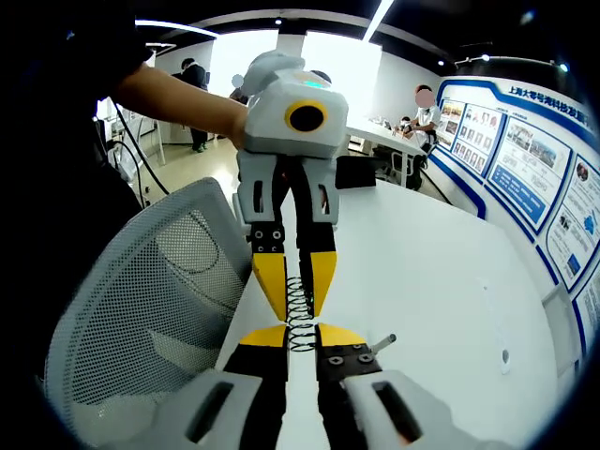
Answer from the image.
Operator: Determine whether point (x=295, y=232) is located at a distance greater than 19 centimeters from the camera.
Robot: yep
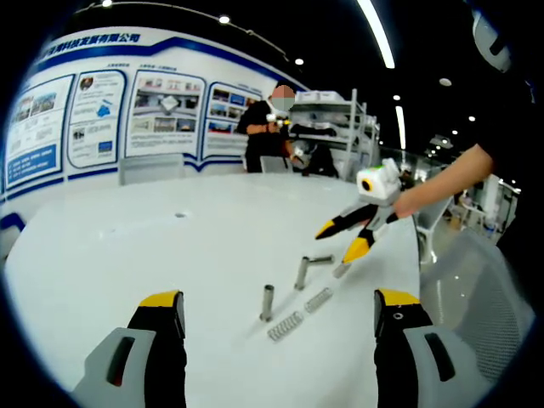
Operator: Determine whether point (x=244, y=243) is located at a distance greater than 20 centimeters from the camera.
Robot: yep
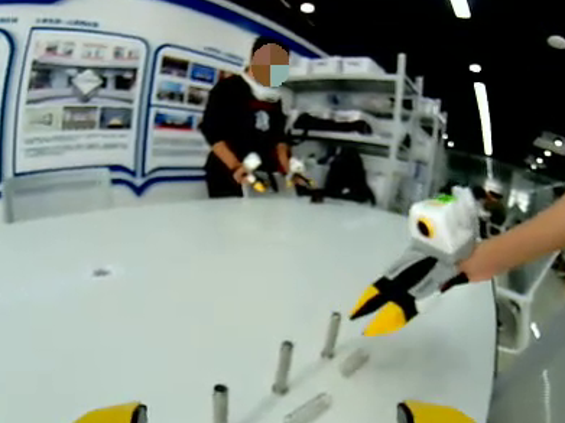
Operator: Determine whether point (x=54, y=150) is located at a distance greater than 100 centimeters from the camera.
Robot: yep
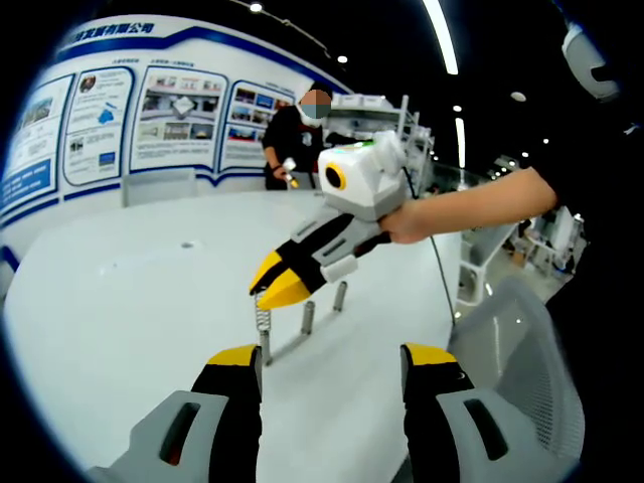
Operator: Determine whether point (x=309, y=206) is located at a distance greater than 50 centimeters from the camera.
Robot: yep
